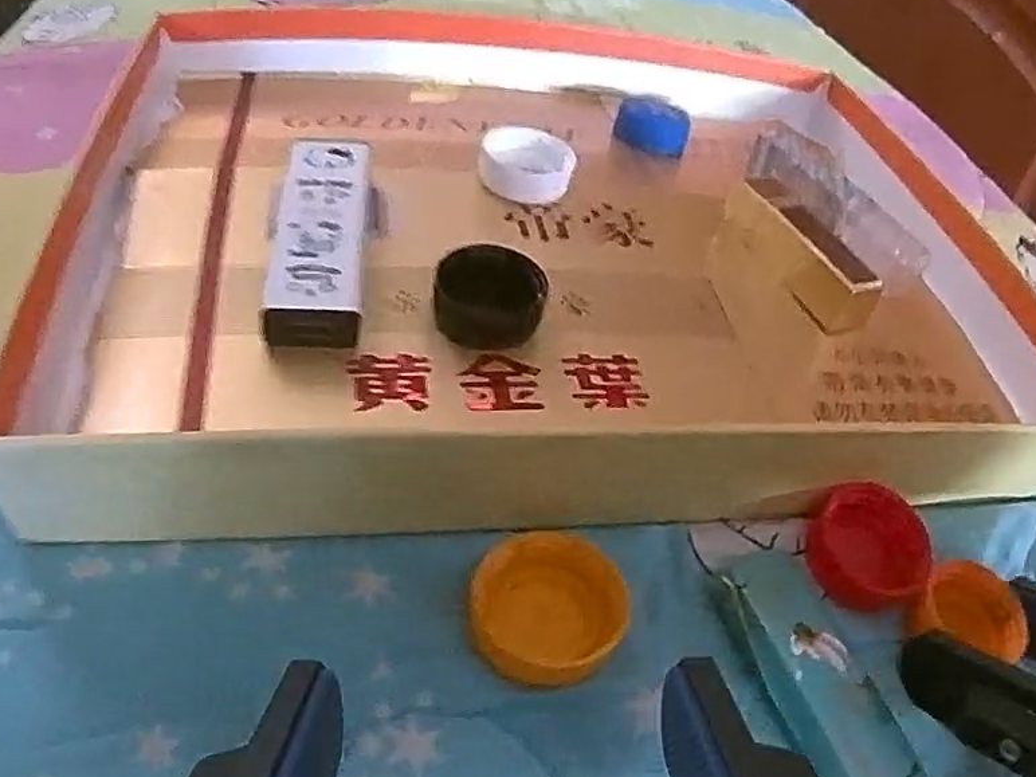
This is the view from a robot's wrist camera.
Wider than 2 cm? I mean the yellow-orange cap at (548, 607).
Yep.
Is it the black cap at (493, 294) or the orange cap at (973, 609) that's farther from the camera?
black cap
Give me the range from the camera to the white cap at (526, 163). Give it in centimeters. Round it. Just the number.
25
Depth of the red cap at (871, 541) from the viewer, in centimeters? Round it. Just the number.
18
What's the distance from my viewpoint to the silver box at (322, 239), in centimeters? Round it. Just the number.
21
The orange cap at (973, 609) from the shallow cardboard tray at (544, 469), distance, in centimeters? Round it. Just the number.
11
